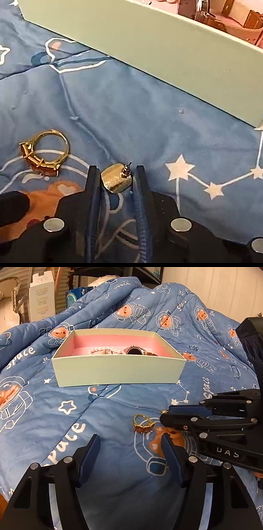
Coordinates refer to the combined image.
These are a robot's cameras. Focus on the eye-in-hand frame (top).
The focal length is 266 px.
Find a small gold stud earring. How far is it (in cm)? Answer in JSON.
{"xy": [115, 183], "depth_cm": 11.9}
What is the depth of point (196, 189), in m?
0.115
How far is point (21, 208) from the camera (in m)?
0.109
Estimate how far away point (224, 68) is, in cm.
11.8
